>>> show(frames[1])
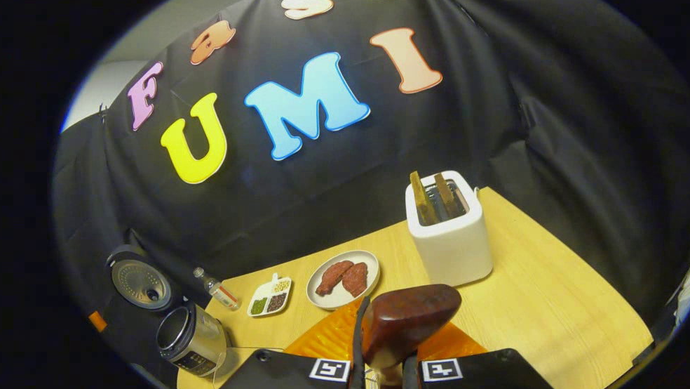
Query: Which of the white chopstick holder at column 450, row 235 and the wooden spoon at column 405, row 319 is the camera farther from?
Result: The white chopstick holder
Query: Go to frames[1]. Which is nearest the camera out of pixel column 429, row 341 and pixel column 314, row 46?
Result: Pixel column 429, row 341
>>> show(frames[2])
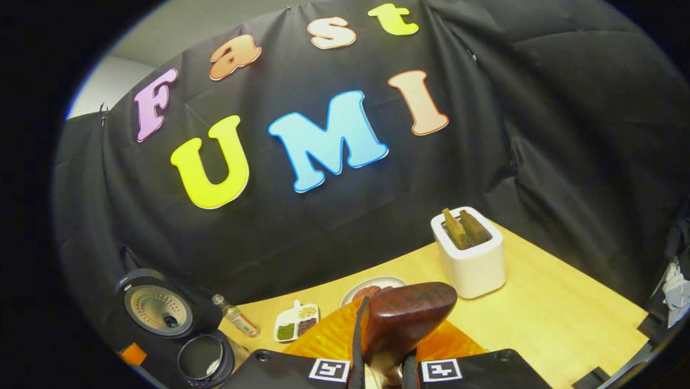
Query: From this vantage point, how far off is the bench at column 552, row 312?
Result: 24.3 cm
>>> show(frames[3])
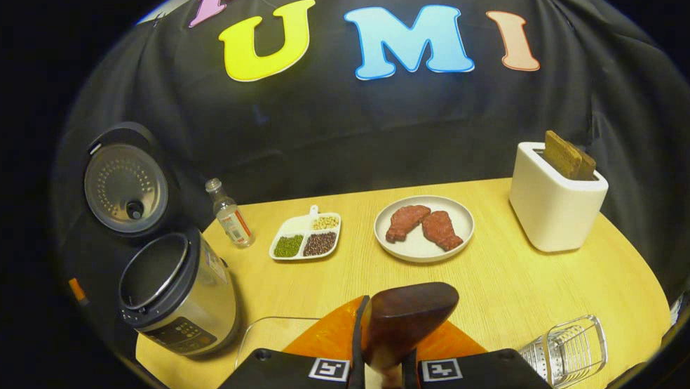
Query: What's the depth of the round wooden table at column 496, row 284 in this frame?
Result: 26.9 cm
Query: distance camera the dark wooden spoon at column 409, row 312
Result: 6.4 cm
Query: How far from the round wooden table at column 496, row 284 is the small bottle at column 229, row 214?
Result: 58.5 cm
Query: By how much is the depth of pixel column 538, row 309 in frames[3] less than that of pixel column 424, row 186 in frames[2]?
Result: 64.3 cm
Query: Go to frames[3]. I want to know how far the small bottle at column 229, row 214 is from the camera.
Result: 50.8 cm
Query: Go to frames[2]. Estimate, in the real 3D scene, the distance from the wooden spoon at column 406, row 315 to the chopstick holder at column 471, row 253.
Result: 39.9 cm
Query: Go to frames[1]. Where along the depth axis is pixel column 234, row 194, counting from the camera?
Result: 77.9 cm
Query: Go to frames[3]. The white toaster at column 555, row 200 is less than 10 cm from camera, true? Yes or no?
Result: No
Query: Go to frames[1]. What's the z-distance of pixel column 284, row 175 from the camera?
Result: 75.7 cm
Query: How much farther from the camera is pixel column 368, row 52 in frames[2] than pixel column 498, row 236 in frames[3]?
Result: 39.1 cm
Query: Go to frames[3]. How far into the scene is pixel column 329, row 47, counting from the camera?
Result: 51.8 cm
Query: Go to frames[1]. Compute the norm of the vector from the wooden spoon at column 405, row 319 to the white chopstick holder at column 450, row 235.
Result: 27.4 cm
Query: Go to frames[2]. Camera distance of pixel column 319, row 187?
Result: 78.9 cm
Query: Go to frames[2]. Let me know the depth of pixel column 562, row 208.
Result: 56.7 cm
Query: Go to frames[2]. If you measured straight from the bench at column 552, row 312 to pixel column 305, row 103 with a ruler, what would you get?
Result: 98.5 cm
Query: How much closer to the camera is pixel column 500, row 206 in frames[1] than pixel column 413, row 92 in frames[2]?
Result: 29.9 cm
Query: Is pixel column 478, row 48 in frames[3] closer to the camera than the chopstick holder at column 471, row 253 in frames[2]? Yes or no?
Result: No
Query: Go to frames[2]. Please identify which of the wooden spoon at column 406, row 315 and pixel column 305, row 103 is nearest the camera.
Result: The wooden spoon at column 406, row 315
